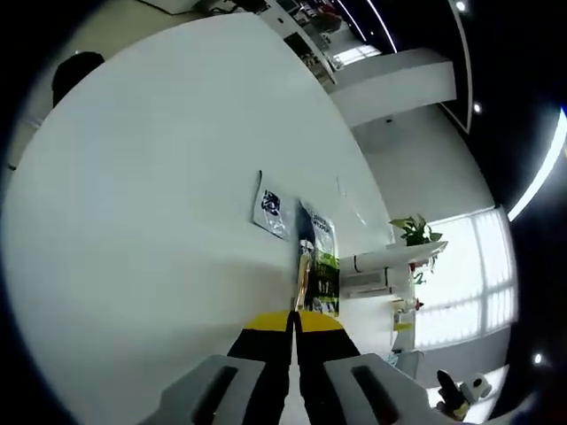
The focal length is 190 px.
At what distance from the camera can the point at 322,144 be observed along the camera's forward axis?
386 mm

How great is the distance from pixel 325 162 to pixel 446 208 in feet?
8.652

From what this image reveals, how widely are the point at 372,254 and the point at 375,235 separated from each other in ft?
1.508

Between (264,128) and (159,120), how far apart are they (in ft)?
0.455

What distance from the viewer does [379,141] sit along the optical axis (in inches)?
110.12

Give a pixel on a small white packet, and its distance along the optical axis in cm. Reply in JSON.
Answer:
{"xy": [274, 206], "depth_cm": 19.6}

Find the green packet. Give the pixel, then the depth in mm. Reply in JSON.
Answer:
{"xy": [323, 259], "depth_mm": 254}

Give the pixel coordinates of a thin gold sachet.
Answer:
(303, 282)

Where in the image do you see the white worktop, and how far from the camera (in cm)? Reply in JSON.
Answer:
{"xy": [151, 204], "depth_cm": 9.2}

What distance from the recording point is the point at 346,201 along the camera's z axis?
43.6 centimetres

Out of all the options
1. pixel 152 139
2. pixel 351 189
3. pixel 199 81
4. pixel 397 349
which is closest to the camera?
pixel 152 139

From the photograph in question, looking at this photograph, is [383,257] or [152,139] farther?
[383,257]

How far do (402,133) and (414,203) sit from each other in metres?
1.342

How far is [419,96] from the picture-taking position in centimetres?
168.7

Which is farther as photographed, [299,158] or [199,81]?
[299,158]

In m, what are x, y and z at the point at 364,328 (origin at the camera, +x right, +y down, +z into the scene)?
(0.177, 0.252, 0.382)

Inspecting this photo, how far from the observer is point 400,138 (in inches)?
102.01

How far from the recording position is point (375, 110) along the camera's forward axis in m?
2.120

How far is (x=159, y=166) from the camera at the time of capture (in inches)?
3.91

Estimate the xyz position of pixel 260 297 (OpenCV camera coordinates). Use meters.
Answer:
(-0.027, 0.063, 0.153)

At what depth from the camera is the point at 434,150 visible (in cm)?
220.1
